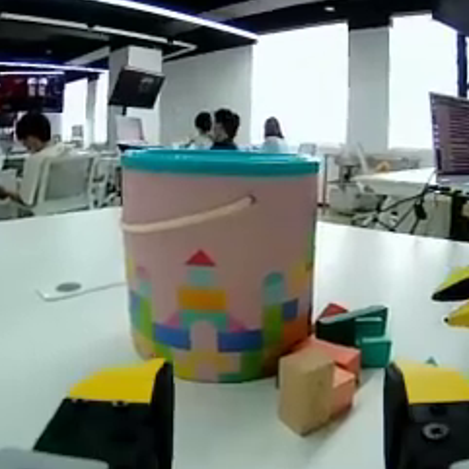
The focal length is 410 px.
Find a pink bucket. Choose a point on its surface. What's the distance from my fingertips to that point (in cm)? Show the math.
Where the fingertips would meet: pixel (260, 344), depth ≈ 12.4 cm
Pink bucket: pixel (220, 265), depth ≈ 32.9 cm
Forward = object depth - fingertip depth = 32.9 - 12.4 = 20.5 cm
Right of the fingertips ≈ -3.6 cm
Down from the fingertips ≈ 1.4 cm
Straight-line distance = sqrt(forward^2 + right^2 + down^2) = sqrt(20.5^2 + (-3.6)^2 + 1.4^2) = 20.9 cm
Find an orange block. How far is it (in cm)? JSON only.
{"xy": [341, 382], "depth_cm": 29.6}
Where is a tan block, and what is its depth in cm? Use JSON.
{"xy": [304, 392], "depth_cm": 26.8}
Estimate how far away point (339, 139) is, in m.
5.201
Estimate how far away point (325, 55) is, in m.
5.264
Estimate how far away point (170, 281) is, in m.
0.335
